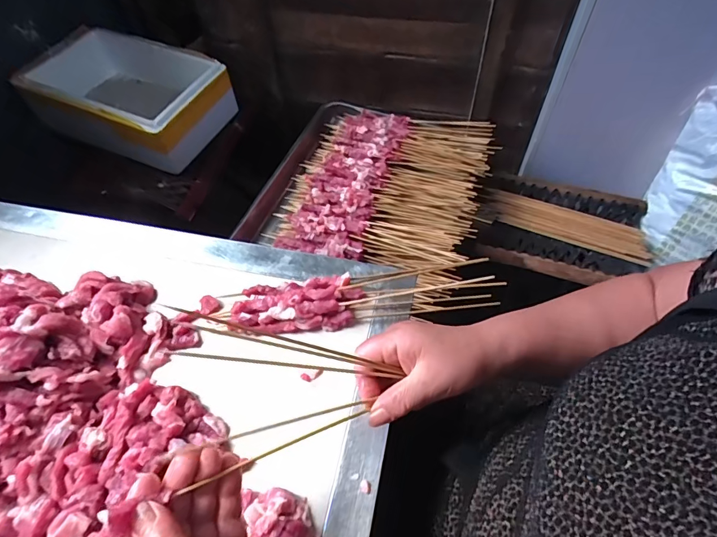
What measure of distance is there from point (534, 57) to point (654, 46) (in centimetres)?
20.4

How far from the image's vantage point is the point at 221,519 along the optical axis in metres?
0.282

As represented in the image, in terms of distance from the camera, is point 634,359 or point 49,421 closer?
point 634,359

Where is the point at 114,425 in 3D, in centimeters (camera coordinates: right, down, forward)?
(-20.8, 13.4, 37.4)

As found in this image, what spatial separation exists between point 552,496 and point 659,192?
73.2cm

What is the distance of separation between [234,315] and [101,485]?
16.8cm

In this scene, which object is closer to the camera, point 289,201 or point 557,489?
point 557,489

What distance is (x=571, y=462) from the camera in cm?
25.5

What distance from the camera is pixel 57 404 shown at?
376 mm

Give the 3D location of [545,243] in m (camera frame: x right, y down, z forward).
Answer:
(0.359, -0.048, 0.785)

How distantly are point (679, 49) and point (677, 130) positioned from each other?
19.7 centimetres

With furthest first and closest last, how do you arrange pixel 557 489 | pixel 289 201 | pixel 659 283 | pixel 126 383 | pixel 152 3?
pixel 152 3 > pixel 289 201 > pixel 126 383 > pixel 659 283 > pixel 557 489

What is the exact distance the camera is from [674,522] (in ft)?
0.666

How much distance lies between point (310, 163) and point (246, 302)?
0.399m

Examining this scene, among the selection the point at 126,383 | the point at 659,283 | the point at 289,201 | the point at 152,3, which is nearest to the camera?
the point at 659,283

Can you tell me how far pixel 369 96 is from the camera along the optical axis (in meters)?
0.970

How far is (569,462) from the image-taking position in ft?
0.839

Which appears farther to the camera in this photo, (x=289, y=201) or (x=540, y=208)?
(x=540, y=208)

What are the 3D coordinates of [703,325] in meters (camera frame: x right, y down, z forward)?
(0.211, 0.035, 0.249)

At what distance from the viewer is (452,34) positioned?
79.2 cm

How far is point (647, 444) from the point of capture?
23.1 cm

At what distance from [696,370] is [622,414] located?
48mm

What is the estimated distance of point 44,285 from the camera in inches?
17.44
